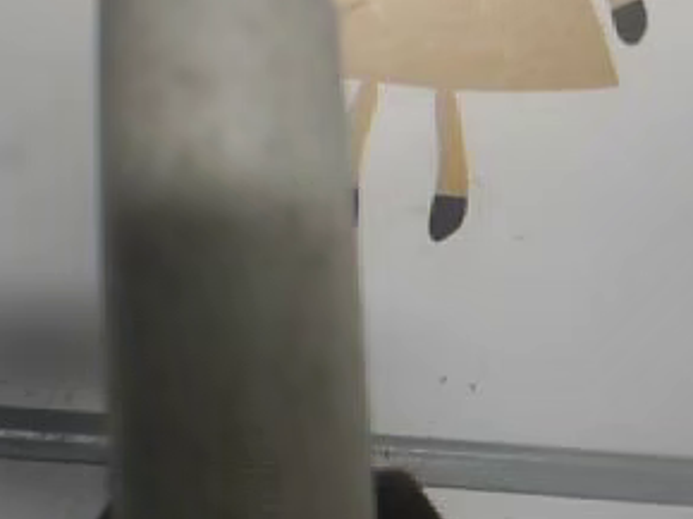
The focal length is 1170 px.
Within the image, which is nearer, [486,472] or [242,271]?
[242,271]

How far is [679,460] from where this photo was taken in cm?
17.8

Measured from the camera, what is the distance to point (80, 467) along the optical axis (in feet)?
0.58

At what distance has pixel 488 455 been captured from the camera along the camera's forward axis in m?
0.18

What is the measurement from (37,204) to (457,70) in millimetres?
63

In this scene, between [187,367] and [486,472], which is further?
[486,472]

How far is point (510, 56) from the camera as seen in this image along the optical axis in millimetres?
169

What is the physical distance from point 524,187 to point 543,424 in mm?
35

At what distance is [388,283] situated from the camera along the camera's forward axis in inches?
6.75

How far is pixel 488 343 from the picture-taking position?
0.17 meters

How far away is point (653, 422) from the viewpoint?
17.7 centimetres

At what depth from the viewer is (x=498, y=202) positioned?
0.17m

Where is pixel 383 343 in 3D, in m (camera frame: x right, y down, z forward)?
(0.005, 0.012, 0.172)

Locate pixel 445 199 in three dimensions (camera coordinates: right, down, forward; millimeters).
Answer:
(14, -9, 171)

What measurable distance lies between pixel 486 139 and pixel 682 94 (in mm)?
28

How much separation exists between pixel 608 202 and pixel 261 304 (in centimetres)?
9.9

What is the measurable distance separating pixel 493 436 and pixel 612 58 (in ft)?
0.19

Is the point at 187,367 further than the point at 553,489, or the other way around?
the point at 553,489

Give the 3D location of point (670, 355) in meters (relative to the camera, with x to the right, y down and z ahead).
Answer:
(0.048, 0.014, 0.176)

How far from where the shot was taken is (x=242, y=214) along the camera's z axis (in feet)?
0.28

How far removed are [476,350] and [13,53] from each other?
0.08m
